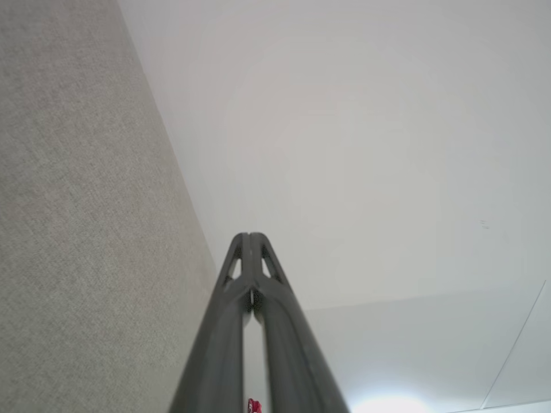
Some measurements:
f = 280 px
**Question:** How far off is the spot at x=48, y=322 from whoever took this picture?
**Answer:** roughly 15.8 centimetres

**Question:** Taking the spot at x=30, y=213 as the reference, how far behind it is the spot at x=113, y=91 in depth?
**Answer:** roughly 10.1 centimetres

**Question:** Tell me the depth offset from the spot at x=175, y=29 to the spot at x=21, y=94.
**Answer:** roughly -29.8 centimetres

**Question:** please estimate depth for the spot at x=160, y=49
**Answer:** roughly 47.1 centimetres

